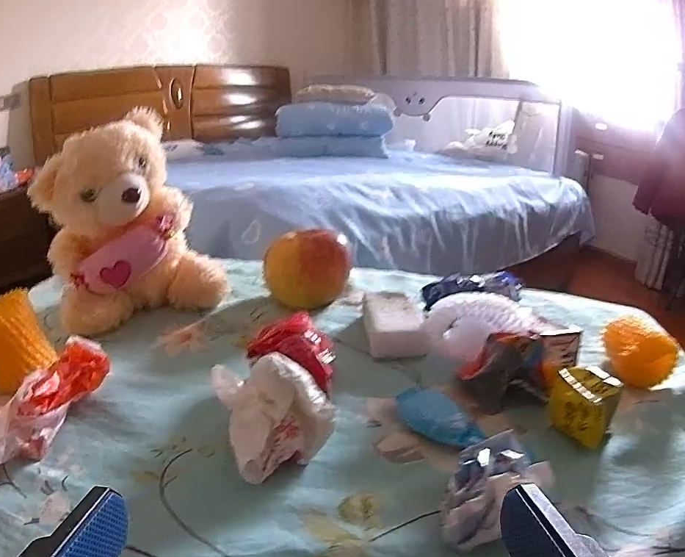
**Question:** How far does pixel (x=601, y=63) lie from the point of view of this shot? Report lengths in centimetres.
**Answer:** approximately 228.0 cm

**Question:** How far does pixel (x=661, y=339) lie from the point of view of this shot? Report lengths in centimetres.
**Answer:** approximately 34.0 cm

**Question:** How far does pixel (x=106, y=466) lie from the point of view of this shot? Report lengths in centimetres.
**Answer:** approximately 23.7 cm

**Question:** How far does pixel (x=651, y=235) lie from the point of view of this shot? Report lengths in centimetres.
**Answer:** approximately 221.0 cm

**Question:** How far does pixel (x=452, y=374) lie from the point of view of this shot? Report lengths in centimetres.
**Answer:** approximately 36.4 cm

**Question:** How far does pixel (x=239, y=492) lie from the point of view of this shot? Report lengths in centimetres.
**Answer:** approximately 22.8 cm

